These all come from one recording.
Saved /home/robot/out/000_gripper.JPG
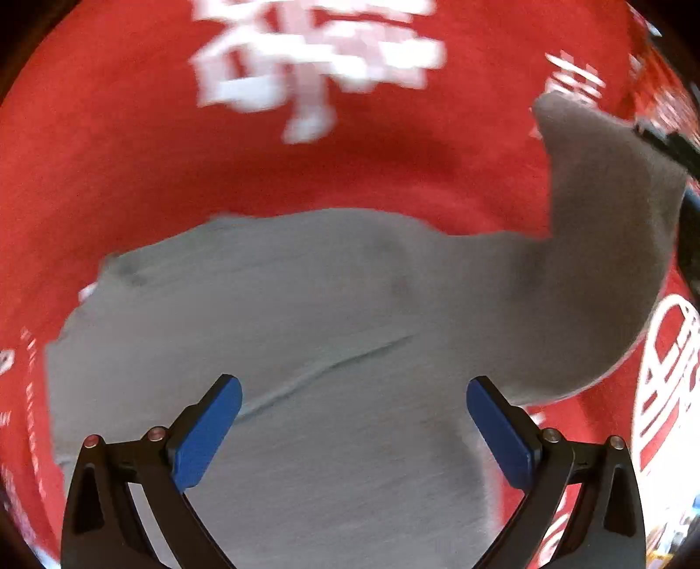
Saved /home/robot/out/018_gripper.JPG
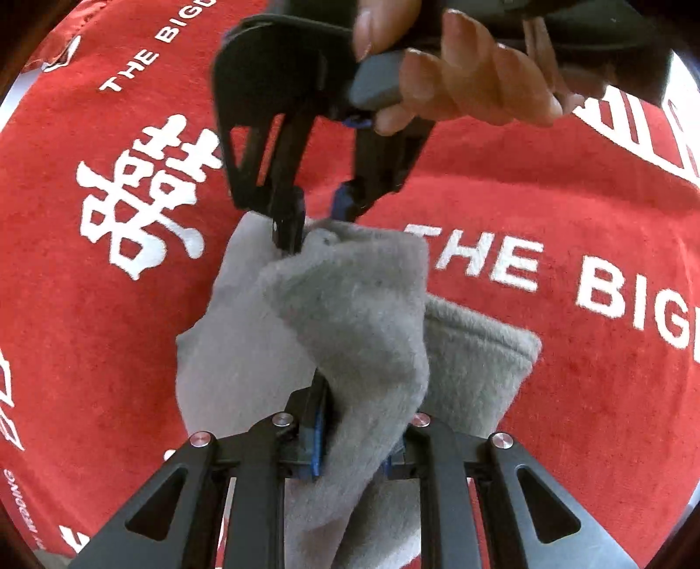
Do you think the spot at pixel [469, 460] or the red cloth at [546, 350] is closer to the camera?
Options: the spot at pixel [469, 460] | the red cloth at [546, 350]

the spot at pixel [469, 460]

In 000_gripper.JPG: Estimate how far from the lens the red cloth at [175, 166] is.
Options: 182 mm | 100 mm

182 mm

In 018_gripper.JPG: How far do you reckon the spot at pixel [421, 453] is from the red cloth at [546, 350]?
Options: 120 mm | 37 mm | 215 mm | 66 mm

120 mm

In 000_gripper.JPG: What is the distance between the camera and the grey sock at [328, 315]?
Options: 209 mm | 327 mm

209 mm

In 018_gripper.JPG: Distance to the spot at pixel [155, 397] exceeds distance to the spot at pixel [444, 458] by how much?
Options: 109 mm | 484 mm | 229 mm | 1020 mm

229 mm

